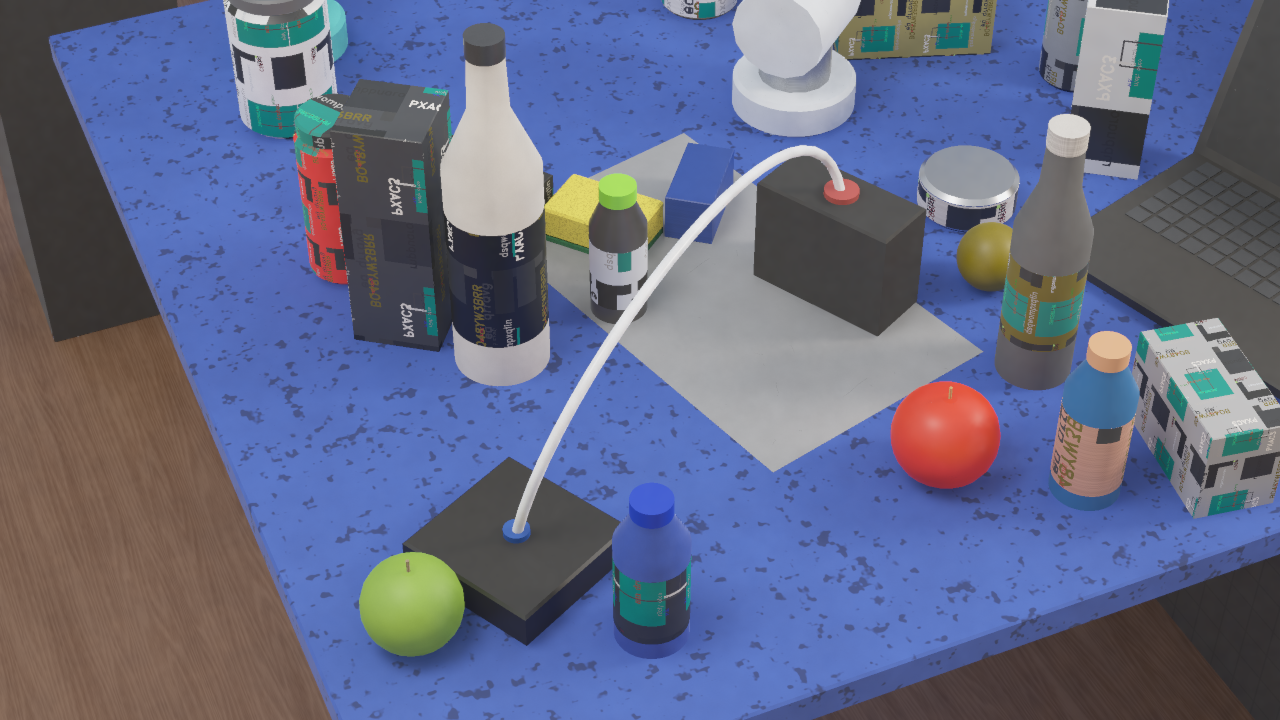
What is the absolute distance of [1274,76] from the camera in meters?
1.866

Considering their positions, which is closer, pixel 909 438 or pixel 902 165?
pixel 909 438

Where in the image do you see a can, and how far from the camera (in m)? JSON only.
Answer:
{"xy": [967, 187], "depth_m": 1.858}

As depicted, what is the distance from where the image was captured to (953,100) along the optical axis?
2014mm

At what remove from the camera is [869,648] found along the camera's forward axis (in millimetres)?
1522

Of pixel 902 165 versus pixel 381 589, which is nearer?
pixel 381 589

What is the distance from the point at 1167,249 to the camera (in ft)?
6.009

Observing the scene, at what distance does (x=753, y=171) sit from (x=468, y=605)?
380 mm

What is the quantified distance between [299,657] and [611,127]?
0.949 metres

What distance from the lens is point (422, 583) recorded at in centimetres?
148.2

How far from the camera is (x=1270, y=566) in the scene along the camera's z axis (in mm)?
2446

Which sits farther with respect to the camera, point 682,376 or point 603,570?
point 682,376

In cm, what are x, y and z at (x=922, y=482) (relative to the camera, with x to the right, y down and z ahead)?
(20.8, 9.0, 162.0)

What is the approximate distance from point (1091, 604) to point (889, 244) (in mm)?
325

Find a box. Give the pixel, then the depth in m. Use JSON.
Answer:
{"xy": [1118, 81], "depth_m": 1.862}

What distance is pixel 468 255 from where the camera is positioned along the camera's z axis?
5.392 feet

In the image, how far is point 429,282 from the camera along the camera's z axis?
170.7cm

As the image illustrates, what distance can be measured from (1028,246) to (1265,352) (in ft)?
0.787

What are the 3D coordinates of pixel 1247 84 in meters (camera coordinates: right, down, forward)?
(0.521, -0.236, 1.886)
